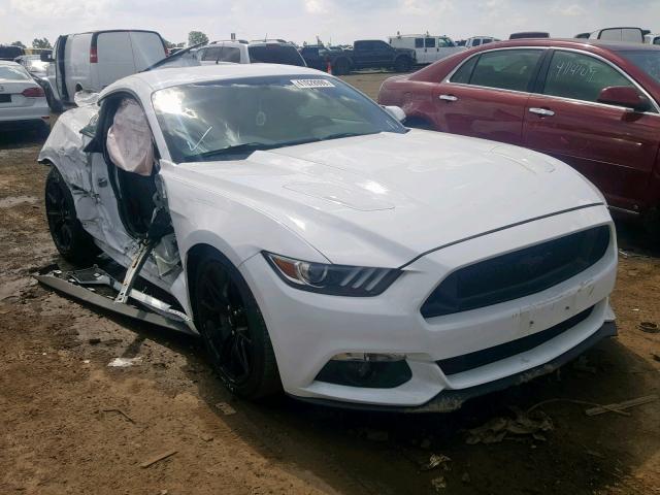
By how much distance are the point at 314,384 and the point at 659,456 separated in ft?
4.71

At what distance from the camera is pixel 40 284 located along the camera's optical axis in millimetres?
4949

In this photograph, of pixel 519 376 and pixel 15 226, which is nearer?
pixel 519 376

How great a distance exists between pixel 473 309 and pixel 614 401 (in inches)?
39.0

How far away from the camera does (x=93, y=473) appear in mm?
2684

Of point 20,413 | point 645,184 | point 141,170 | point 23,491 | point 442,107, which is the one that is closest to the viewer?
point 23,491

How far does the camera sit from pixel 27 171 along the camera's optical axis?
956 centimetres

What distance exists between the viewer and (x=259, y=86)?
418 cm

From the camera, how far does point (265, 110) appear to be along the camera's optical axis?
158 inches

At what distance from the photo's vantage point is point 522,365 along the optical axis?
2.71m

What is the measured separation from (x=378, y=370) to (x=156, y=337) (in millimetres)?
1854

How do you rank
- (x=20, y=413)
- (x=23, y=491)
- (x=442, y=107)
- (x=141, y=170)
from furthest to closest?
(x=442, y=107)
(x=141, y=170)
(x=20, y=413)
(x=23, y=491)

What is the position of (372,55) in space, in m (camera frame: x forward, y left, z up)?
(34.56, -2.28, 10.27)

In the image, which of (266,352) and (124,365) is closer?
(266,352)

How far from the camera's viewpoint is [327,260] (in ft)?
8.39

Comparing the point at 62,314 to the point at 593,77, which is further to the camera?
the point at 593,77

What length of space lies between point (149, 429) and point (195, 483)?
489 mm

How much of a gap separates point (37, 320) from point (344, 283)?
2.67 meters

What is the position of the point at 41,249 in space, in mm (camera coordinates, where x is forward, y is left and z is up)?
(5785, 2575, -14)

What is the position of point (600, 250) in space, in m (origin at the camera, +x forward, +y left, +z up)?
(3.12, -1.31, -0.01)

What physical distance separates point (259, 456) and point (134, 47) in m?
13.7

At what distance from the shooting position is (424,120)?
21.8ft

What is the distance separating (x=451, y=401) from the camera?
2551 mm
